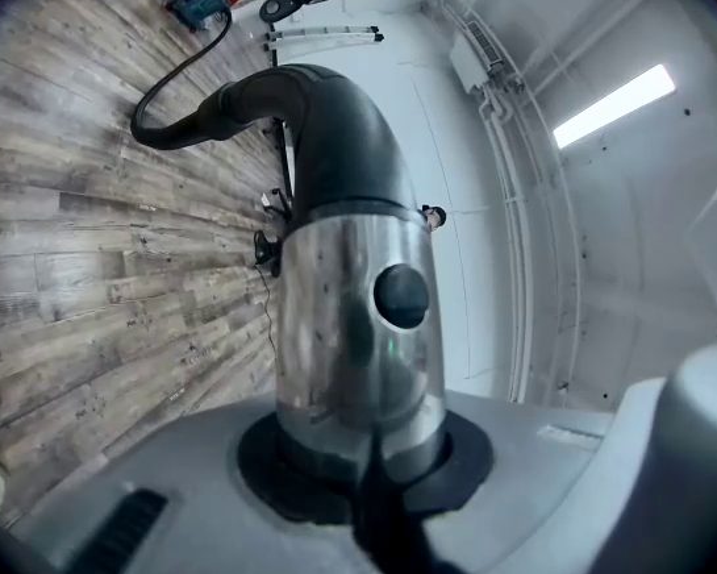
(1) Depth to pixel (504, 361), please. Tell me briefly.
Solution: I'd say 9.2 ft.
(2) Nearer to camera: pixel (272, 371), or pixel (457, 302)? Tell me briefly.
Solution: I'd say pixel (272, 371).
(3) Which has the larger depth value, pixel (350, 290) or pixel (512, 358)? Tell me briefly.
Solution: I think pixel (512, 358).
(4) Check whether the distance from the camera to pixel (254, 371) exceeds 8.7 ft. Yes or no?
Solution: no
